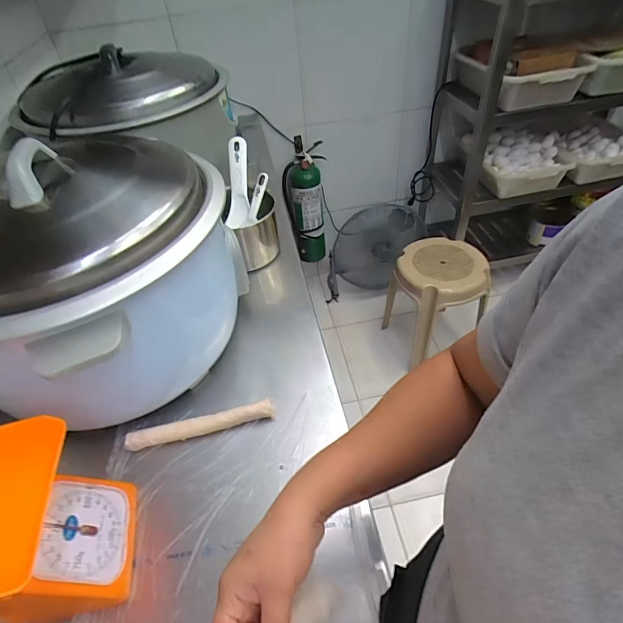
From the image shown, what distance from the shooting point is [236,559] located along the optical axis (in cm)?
31.0

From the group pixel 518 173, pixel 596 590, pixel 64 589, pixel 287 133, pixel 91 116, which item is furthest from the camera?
pixel 287 133

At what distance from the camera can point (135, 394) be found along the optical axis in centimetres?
59.6

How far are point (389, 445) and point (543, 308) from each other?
191 mm

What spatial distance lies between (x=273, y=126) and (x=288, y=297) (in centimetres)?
100.5

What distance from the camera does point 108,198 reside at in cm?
49.3

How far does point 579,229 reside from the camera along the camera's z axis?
8.84 inches

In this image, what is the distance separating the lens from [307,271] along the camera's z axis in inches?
83.22

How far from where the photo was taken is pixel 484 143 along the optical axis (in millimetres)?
1304

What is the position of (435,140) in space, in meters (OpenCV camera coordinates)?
(0.482, -0.663, 1.551)

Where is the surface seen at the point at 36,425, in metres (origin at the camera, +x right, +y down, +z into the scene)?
(-0.292, 0.121, 0.425)

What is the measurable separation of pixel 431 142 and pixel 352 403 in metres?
1.076

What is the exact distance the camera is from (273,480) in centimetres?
53.3

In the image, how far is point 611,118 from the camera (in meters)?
1.521

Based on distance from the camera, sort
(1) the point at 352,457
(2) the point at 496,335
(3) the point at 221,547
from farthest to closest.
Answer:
1. (3) the point at 221,547
2. (1) the point at 352,457
3. (2) the point at 496,335

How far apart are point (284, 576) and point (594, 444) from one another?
0.233 m

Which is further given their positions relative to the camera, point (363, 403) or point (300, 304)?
point (363, 403)

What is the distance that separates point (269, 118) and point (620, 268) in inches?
57.68

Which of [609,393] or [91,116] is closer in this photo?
[609,393]

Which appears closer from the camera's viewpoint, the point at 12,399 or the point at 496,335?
the point at 496,335

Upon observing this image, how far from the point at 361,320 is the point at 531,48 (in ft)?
3.833

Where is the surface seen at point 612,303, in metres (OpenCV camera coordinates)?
(0.146, -0.004, 0.194)

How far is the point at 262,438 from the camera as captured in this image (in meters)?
0.577
